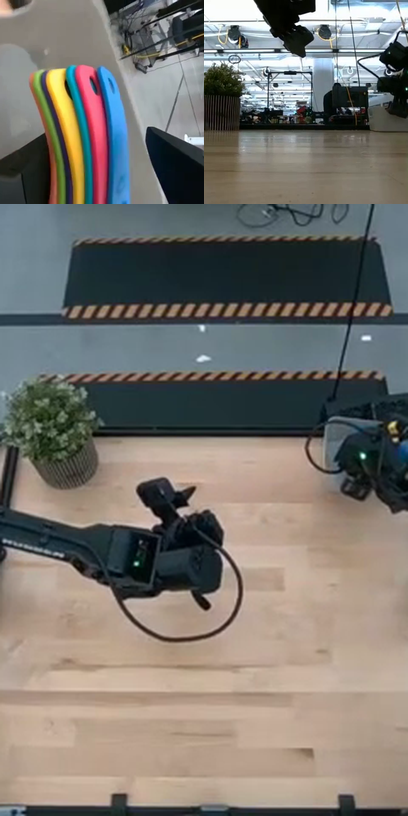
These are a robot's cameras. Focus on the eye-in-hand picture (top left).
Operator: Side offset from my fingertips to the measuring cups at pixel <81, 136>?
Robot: left 1.2 cm
